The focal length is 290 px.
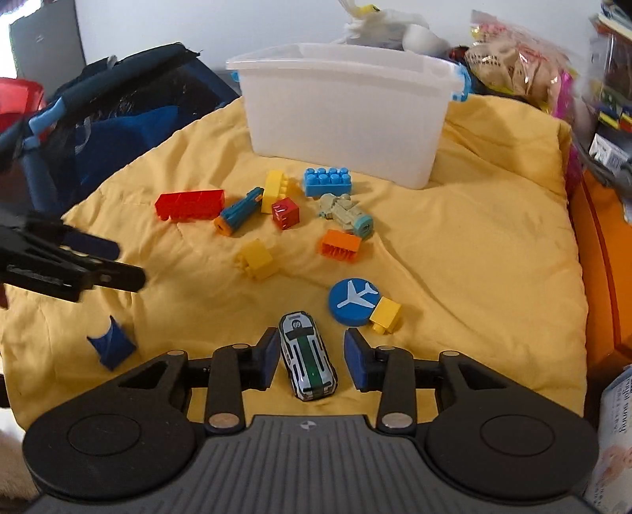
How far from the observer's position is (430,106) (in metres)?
0.24

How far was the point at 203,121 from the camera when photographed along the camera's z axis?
1.402ft

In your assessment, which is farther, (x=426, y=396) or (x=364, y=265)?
(x=364, y=265)

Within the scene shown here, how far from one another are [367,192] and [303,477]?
0.30 meters

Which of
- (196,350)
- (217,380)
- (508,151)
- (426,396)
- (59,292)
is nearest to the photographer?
(217,380)

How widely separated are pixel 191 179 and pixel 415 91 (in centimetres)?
27.4

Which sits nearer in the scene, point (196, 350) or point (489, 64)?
point (196, 350)

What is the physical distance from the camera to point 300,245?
26.6 cm

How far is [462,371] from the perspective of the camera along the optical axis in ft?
0.27

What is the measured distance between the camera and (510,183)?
31.8cm

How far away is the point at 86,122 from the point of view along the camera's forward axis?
0.54 meters

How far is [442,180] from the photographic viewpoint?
13.02 inches

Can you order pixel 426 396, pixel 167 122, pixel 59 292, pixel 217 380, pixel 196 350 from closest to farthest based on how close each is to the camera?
pixel 217 380
pixel 59 292
pixel 426 396
pixel 196 350
pixel 167 122

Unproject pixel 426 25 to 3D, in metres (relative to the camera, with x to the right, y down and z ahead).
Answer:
(0.247, -0.521, 0.443)

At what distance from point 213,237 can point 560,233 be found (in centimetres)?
38.9

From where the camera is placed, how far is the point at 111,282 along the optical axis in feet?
0.59

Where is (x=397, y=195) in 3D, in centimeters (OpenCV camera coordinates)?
(9.4, -7.9, 31.4)

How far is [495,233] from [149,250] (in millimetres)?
357

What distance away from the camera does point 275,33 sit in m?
0.71

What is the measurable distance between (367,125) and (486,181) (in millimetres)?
176

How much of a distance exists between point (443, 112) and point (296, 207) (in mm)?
178

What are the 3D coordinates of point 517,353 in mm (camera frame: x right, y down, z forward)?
(157, 67, 180)

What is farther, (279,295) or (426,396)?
(279,295)
